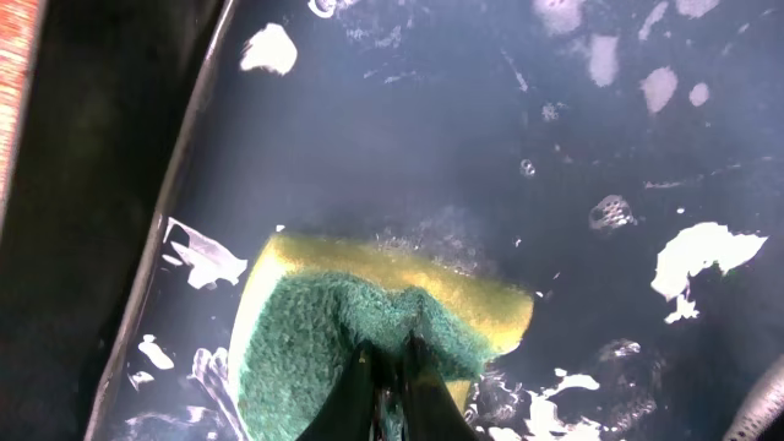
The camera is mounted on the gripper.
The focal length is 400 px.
Q: How far away is the sponge at [336, 293] from the hand's fingertips?
A: 2.1 cm
